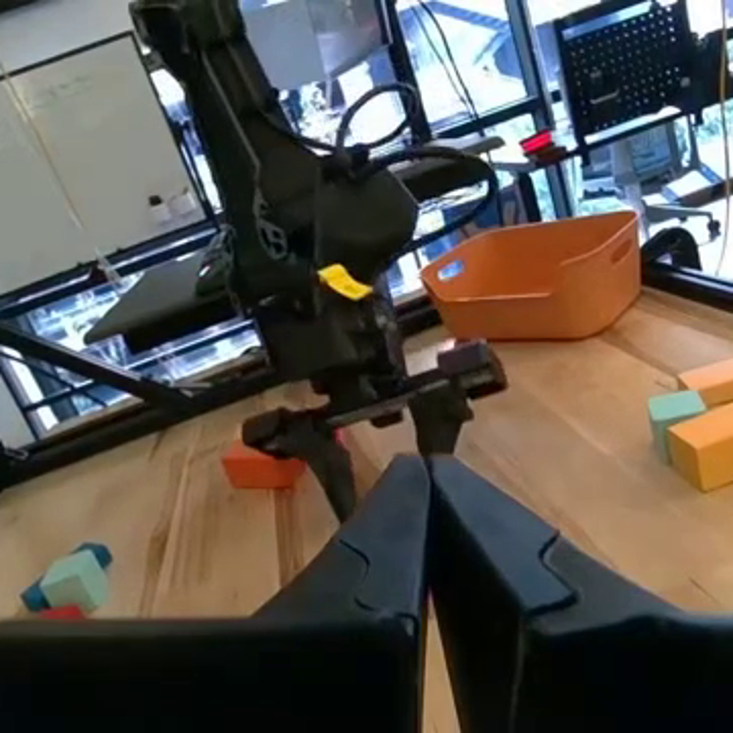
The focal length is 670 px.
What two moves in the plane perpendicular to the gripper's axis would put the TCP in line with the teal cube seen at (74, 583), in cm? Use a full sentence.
To center the teal cube seen at (74, 583) on the tool axis, the gripper moves 21.0 cm left and 23.5 cm down.
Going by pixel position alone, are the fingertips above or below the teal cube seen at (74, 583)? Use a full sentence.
In the camera image, the fingertips are above the teal cube seen at (74, 583).
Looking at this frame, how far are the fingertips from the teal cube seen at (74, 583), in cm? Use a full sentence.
Distance from the claw tips to the teal cube seen at (74, 583) is estimated at 41.3 cm.
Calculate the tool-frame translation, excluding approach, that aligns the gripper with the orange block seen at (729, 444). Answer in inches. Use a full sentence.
To center the orange block seen at (729, 444) on the tool axis, the gripper moves 7.1 in right and 4.2 in down.
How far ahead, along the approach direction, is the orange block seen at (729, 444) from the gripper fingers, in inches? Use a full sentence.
Ignoring sideways offset, the orange block seen at (729, 444) is ahead of the fingertips along the tool axis by 8.7 in.
